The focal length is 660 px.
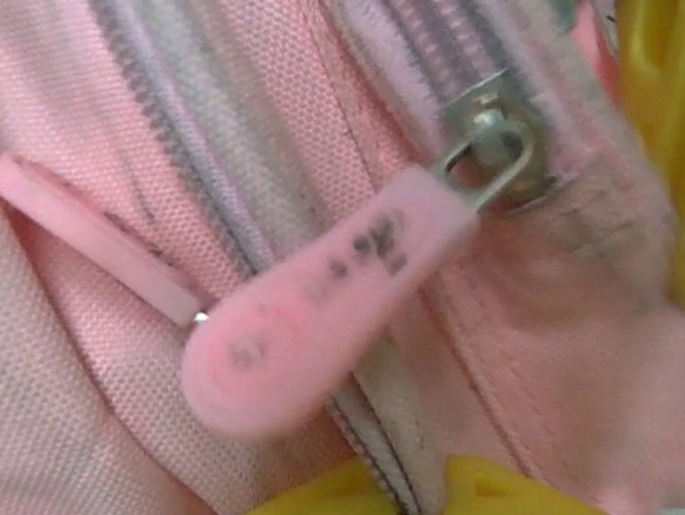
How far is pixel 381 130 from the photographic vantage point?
0.085 meters

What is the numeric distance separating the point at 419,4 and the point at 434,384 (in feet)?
0.163

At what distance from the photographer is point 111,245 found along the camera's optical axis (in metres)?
0.079

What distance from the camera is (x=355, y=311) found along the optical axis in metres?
0.067

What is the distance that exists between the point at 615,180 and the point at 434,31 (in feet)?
0.091

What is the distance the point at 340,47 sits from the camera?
8.3 centimetres

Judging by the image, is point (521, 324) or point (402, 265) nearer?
point (402, 265)

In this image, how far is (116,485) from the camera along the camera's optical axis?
0.083 m

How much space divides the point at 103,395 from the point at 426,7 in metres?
0.060

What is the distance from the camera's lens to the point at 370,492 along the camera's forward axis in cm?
7.9

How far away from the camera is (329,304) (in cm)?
6.6

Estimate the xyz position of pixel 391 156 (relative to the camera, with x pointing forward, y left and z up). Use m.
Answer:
(0.086, -0.006, 0.013)

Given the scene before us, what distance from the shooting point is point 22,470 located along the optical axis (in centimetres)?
8.1

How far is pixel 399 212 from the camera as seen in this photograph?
0.229ft

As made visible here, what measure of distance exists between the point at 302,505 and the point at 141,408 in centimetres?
2.3

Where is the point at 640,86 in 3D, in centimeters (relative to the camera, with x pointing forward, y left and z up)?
(7.9, -3.7, 2.1)

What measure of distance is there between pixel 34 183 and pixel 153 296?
18 mm

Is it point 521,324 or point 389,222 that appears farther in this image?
point 521,324

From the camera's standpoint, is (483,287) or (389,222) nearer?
(389,222)

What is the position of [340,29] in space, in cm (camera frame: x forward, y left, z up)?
(8.2, 0.0, 2.8)

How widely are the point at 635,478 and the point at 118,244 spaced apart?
0.265 feet
